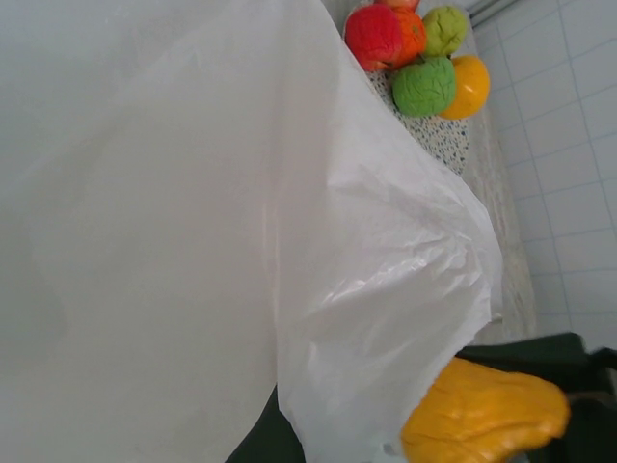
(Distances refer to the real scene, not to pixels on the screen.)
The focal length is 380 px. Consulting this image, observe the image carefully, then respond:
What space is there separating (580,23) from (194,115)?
67.8cm

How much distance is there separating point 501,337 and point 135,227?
19.56 inches

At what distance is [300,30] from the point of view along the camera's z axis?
346 mm

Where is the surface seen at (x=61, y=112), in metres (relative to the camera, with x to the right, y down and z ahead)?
(-0.150, -0.074, 0.228)

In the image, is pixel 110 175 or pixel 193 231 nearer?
pixel 110 175

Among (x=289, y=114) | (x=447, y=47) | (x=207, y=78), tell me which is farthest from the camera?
(x=447, y=47)

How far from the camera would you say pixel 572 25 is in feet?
2.042

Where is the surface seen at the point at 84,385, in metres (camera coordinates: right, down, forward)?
(-0.124, 0.084, 0.207)

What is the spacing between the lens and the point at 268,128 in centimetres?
31.8

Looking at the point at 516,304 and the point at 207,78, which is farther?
the point at 516,304

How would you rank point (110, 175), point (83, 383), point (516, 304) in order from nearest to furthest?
point (83, 383)
point (110, 175)
point (516, 304)

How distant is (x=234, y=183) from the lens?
29.3cm

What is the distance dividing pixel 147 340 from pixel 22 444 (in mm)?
74

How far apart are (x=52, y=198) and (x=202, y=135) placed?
4.33 inches

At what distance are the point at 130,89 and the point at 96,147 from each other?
5.0 centimetres

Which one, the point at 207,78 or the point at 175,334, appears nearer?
the point at 175,334

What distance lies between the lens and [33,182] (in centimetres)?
21.2

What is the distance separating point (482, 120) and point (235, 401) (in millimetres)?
584

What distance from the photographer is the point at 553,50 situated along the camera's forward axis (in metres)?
0.643

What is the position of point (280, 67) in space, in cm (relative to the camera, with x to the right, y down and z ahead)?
(-2.4, -14.7, 33.4)

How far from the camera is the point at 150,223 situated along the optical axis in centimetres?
24.7

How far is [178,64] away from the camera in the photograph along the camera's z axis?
28.4 centimetres

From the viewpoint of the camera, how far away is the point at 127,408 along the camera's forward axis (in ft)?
0.714
